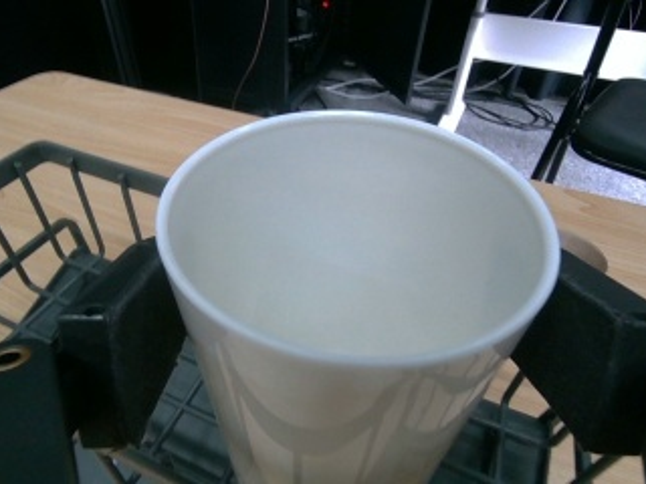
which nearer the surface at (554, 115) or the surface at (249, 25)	the surface at (249, 25)
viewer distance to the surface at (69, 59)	1.19 meters
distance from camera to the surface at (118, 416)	0.07 meters
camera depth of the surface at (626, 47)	1.40 meters
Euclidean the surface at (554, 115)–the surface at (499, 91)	0.25 meters
